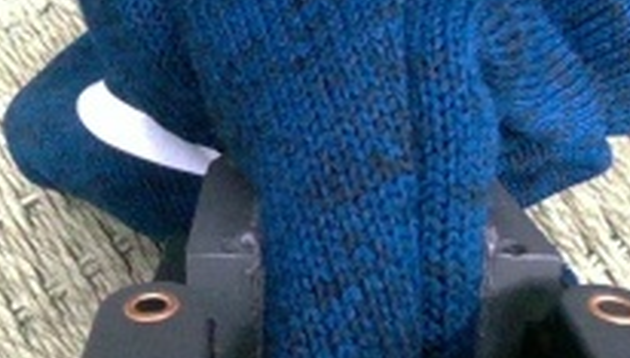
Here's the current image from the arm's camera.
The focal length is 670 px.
Prompt: At which pixel can you see a white label, and how far away, in cm?
Response: (142, 130), 11.0 centimeters

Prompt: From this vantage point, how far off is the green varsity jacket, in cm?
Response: can't see any green varsity jacket

